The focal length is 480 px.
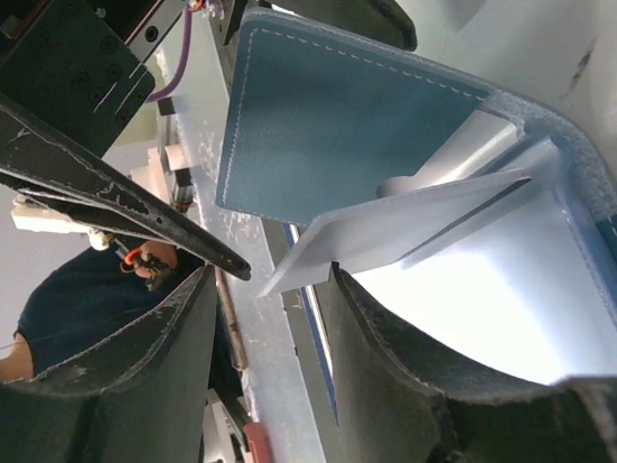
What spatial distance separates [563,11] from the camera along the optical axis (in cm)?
11.0

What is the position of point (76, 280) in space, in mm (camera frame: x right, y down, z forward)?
(-545, 116, 1099)

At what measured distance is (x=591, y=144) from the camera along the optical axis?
0.366 ft

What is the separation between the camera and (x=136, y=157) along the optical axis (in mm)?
2031

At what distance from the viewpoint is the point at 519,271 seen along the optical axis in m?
0.144

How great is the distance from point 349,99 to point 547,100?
4.8 cm

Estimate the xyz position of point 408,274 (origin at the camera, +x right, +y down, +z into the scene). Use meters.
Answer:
(0.041, 0.018, 0.205)

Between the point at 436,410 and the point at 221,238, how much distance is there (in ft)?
1.891

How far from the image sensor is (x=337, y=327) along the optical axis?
0.121 metres

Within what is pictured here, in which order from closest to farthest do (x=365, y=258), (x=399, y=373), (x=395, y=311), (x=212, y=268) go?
(x=399, y=373), (x=212, y=268), (x=365, y=258), (x=395, y=311)

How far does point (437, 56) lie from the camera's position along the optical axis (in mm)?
153

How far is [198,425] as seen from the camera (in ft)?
0.351

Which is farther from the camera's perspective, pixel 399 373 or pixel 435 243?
pixel 435 243

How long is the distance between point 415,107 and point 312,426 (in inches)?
13.31

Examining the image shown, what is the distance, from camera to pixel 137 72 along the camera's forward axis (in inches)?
6.52

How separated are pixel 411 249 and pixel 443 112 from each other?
0.076 m

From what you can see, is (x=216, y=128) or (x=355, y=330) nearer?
(x=355, y=330)

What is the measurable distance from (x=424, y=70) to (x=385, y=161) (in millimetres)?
33

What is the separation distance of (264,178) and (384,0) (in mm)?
61

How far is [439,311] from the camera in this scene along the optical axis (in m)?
0.189

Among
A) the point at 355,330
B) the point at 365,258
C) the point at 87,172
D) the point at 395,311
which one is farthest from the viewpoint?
the point at 395,311

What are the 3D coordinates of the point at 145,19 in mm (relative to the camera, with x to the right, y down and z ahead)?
(-59, -76, 168)

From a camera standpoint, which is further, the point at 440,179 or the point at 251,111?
the point at 440,179
